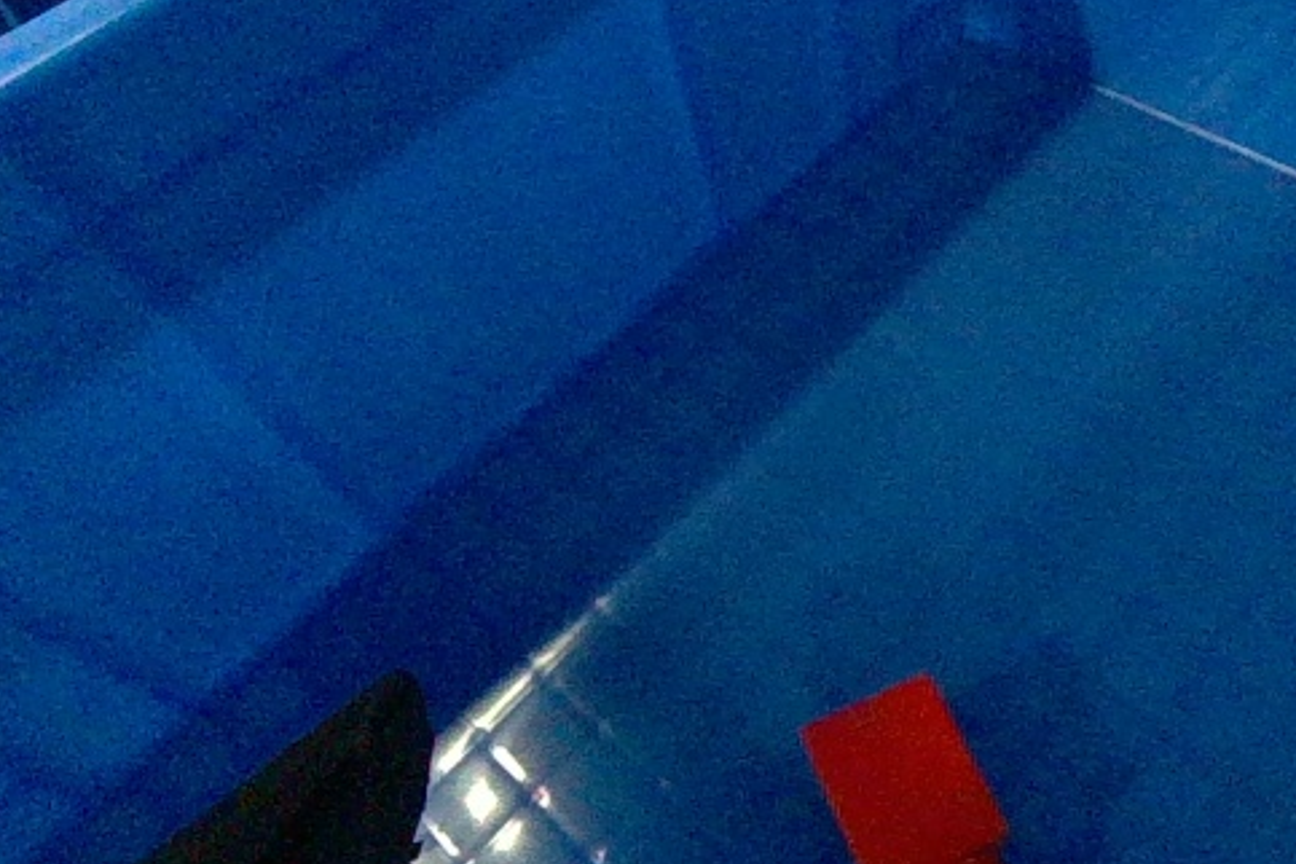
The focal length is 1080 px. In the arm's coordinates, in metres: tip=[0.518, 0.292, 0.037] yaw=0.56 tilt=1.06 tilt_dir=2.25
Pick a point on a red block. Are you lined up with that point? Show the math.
Red block: pixel (910, 825)
Going straight down, the gripper lands at: (965, 834)
Offset right in the picture ≈ -0.011 m
Offset up in the picture ≈ 0.002 m
Picture right, in the arm's axes = (cos(yaw), sin(yaw)) = (cos(0.56), sin(0.56)) = (0.847, 0.531)
Picture up, in the arm's axes = (-sin(yaw), cos(yaw)) = (-0.531, 0.847)
Move = offset right * picture right + offset up * picture up = -0.011 * (0.847, 0.531) + 0.002 * (-0.531, 0.847) = (-0.010, -0.004) m
New position = tip + move = (0.518, 0.292) + (-0.010, -0.004) = (0.508, 0.288) m
Length of the move = sqrt((-0.010)^2 + (-0.004)^2) = 0.011 m
Lined up (within 0.02 m)? 0.011 < 0.02, so yes
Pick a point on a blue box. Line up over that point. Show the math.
Blue box: pixel (317, 342)
Going straight down, the gripper lands at: (965, 834)
Offset right in the picture ≈ -0.138 m
Offset up in the picture ≈ 0.100 m
Picture right, in the arm's axes = (cos(yaw), sin(yaw)) = (cos(0.56), sin(0.56)) = (0.847, 0.531)
Picture up, in the arm's axes = (-sin(yaw), cos(yaw)) = (-0.531, 0.847)
Move = offset right * picture right + offset up * picture up = -0.138 * (0.847, 0.531) + 0.100 * (-0.531, 0.847) = (-0.170, 0.011) m
New position = tip + move = (0.518, 0.292) + (-0.170, 0.011) = (0.348, 0.303) m
Length of the move = sqrt((-0.170)^2 + 0.011^2) = 0.170 m
Lined up before moving (within 0.02 m)? 0.170 >= 0.02, so no
